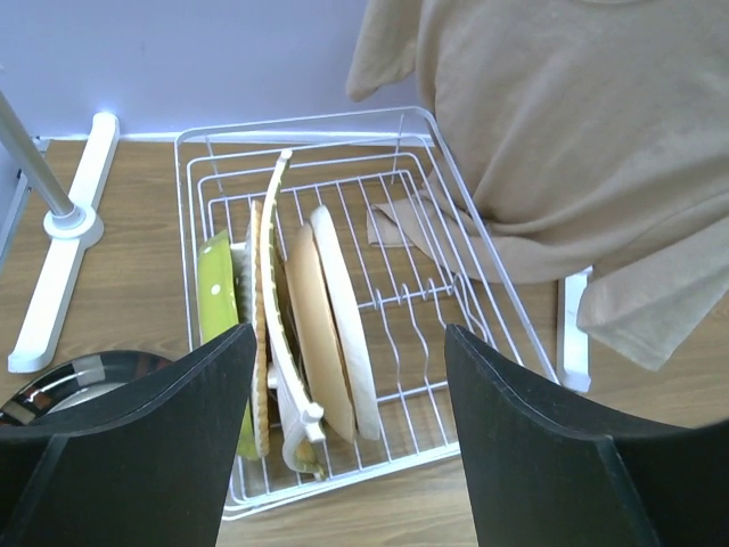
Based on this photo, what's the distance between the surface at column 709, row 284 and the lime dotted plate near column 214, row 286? It comes to 13.1 inches.
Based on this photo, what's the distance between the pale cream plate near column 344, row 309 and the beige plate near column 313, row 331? It comes to 1.3 inches.
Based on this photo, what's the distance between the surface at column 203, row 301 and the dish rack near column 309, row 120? It comes to 16.7 inches.
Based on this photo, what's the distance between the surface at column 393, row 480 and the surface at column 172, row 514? It comes to 15.6 inches.
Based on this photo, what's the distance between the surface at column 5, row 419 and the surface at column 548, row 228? It comes to 21.6 inches.
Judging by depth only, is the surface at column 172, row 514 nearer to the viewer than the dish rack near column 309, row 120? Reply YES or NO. YES
